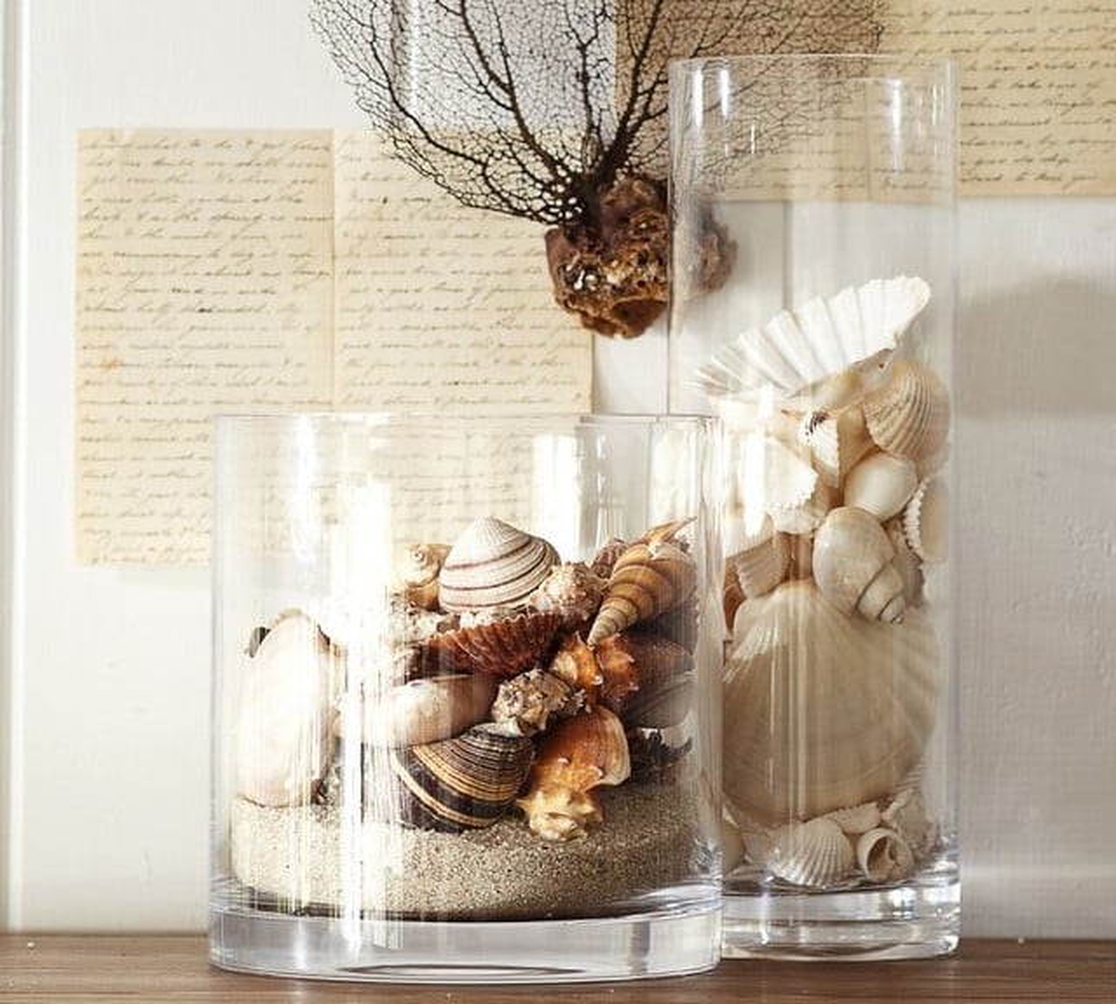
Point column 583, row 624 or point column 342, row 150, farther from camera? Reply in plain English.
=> Comparing point column 583, row 624 with point column 342, row 150, the object at greater depth is point column 342, row 150.
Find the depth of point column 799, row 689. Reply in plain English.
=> Relative to the camera, point column 799, row 689 sits at a depth of 45.7in.
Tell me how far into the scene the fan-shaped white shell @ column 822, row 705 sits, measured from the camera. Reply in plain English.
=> From where the picture was taken, the fan-shaped white shell @ column 822, row 705 is about 45.6in away.
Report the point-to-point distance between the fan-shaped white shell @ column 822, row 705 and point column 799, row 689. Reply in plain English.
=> As the crow flies, the fan-shaped white shell @ column 822, row 705 to point column 799, row 689 is 0.5in.
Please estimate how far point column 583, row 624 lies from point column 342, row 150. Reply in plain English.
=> Point column 583, row 624 and point column 342, row 150 sit about 13.6in from each other.
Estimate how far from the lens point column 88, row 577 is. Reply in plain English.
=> Along the camera's viewing axis, point column 88, row 577 is 51.8in out.
